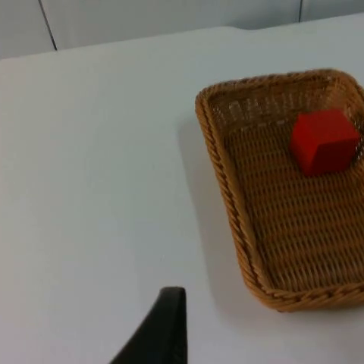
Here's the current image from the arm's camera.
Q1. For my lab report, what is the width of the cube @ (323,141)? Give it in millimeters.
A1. 76

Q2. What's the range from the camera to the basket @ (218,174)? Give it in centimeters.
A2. 44.8

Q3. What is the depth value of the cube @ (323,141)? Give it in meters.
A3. 0.470

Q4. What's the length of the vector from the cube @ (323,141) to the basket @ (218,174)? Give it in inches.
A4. 4.5

